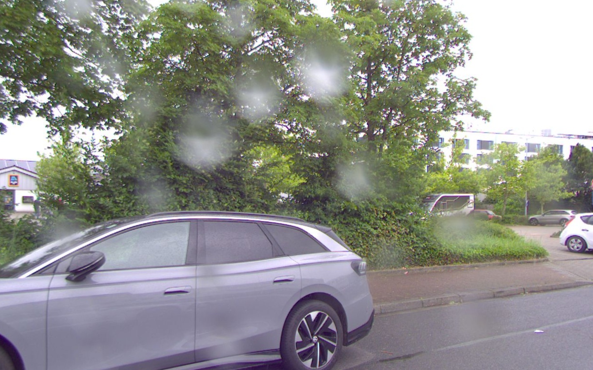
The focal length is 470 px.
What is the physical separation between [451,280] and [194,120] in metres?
6.09

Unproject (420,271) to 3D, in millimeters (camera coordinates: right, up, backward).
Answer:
(2855, -1944, -11220)

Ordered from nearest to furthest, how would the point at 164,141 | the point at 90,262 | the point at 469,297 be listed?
1. the point at 90,262
2. the point at 164,141
3. the point at 469,297

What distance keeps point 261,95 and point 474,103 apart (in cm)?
695

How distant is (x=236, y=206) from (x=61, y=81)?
169 inches

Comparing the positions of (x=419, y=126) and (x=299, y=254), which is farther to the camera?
(x=419, y=126)

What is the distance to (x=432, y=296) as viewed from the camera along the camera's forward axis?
8638mm

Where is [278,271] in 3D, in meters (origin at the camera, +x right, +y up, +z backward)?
(-0.18, -0.77, -4.36)

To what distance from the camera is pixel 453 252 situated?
12727 millimetres

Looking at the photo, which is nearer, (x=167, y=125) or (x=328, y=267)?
(x=328, y=267)

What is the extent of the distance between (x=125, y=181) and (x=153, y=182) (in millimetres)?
506

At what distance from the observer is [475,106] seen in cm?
1353

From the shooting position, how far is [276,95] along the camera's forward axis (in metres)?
9.91

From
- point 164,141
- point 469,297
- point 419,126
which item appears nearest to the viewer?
point 164,141

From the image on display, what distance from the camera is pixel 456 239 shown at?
14153 mm

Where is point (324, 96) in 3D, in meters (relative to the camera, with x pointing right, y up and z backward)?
(0.54, 1.73, -9.70)

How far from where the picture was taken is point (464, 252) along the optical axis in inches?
509

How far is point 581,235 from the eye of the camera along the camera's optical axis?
1802 cm

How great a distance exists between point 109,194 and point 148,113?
13.4 feet

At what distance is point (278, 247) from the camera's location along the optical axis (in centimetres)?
452

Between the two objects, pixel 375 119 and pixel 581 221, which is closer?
pixel 375 119

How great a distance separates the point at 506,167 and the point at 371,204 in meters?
44.7

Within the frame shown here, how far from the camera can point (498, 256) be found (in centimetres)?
1384
